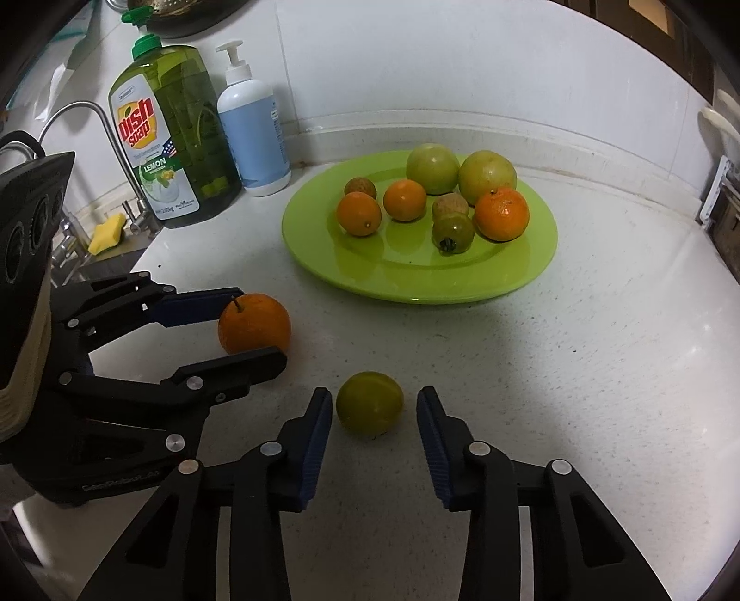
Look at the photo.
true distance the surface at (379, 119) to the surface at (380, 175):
4 inches
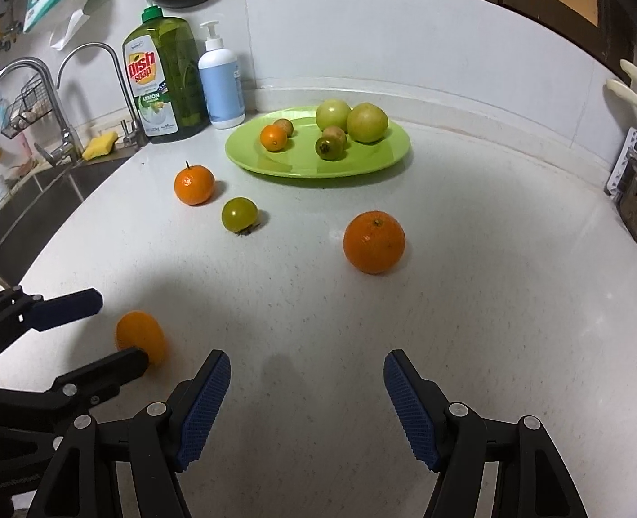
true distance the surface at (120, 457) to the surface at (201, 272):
6 inches
